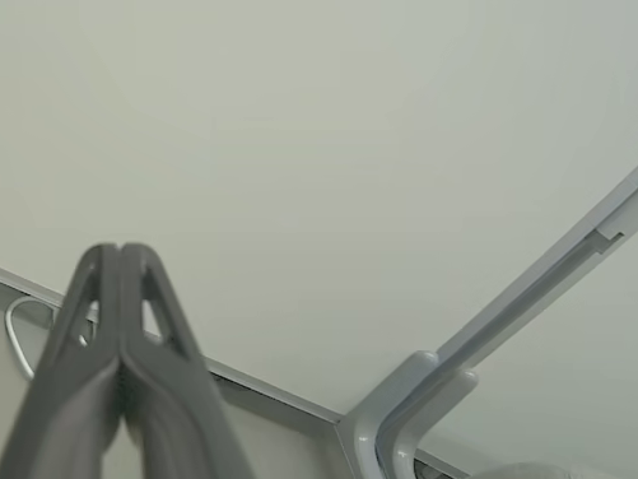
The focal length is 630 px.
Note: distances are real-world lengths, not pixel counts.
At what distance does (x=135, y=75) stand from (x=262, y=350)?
1.410 ft

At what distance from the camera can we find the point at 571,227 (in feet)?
2.86

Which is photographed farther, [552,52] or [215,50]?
[552,52]

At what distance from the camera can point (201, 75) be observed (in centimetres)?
64.5

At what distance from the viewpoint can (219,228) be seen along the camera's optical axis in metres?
0.75

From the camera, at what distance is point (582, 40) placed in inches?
28.82

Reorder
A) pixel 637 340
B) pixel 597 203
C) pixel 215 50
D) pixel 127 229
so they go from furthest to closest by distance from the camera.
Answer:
1. pixel 637 340
2. pixel 597 203
3. pixel 127 229
4. pixel 215 50

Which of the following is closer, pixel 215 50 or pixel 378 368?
pixel 215 50

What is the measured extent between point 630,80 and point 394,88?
257 millimetres

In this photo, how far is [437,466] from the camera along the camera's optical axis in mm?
1101

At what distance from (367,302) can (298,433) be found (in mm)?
285

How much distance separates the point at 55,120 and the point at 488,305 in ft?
2.01

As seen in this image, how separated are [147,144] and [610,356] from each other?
0.73 metres

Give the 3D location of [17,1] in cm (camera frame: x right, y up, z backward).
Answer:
(-28.9, 23.7, -55.4)

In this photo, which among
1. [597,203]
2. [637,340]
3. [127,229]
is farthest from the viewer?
[637,340]

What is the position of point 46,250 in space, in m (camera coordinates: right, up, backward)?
(-0.328, -0.015, -0.714)

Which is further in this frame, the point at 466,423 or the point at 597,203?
the point at 466,423

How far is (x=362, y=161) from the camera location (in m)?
0.75

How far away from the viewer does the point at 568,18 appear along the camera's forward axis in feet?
2.34

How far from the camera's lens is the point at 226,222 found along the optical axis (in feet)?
2.47

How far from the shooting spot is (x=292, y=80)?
2.213ft

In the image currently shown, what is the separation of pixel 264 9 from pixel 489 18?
0.23 metres

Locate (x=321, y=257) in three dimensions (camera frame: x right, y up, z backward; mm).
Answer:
(2, -23, -812)
